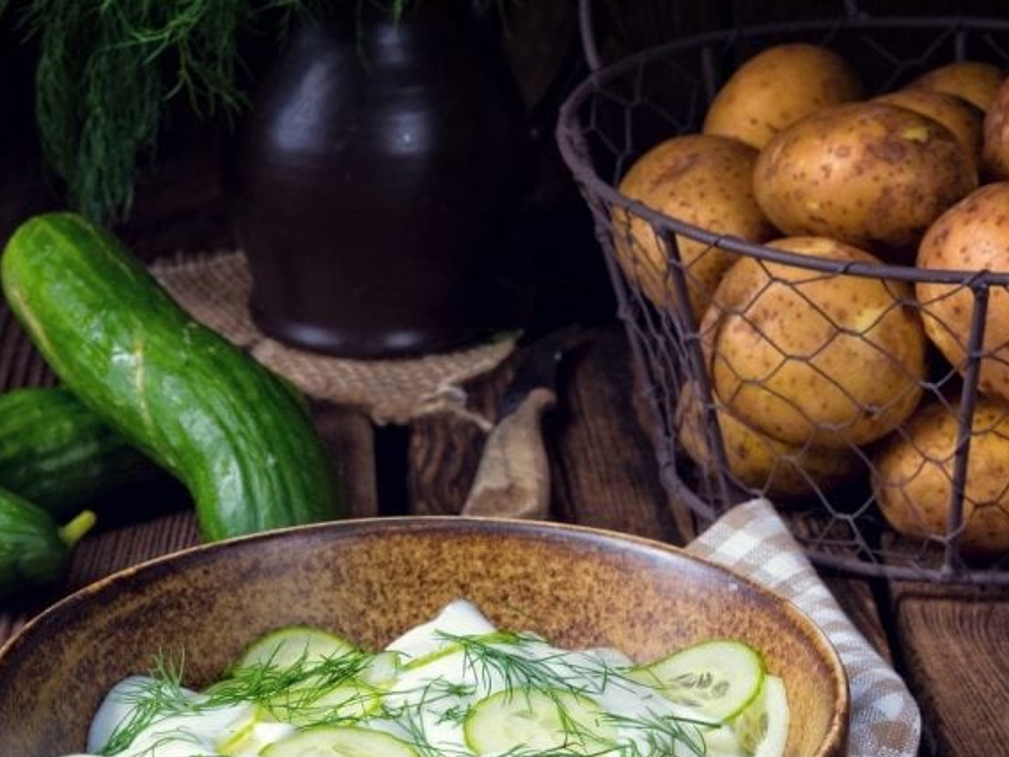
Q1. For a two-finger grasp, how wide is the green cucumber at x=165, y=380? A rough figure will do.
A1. Roughly 4 cm

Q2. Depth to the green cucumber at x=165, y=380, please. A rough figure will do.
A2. Roughly 102 cm

